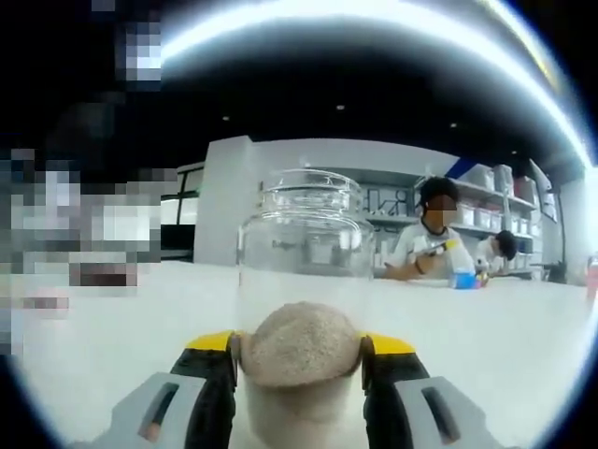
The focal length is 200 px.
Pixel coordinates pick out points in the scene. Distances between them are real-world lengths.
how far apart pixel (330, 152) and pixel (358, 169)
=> They're about 0.80 metres apart.
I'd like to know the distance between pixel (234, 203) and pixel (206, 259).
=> About 0.94 metres, straight-line.
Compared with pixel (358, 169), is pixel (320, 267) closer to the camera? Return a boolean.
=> True
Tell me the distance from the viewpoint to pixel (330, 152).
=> Approximately 2.67 metres.
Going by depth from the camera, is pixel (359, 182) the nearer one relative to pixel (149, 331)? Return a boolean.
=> False
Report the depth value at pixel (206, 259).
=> About 2.71 metres.
